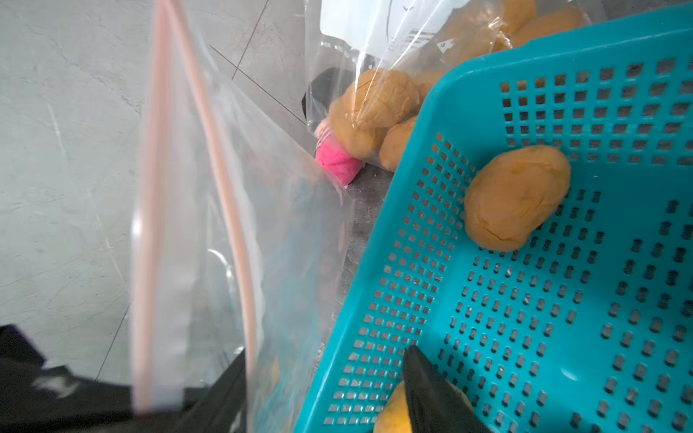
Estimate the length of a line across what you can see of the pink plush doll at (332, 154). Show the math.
Real size ≈ 7.9 cm
Edge pixels: (318, 139), (354, 178)
Apparent size = √((354 - 318)² + (178 - 139)²) = 53 px
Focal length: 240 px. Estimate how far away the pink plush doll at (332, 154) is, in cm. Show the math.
Distance = focal length · real size / apparent size = 240 · 7.9 / 53 = 35.8 cm
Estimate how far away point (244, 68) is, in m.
0.45
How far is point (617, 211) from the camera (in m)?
0.18
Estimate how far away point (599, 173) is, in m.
0.19
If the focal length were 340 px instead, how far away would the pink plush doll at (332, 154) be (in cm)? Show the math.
Distance = focal length · real size / apparent size = 340 · 7.9 / 53 = 50.7 cm
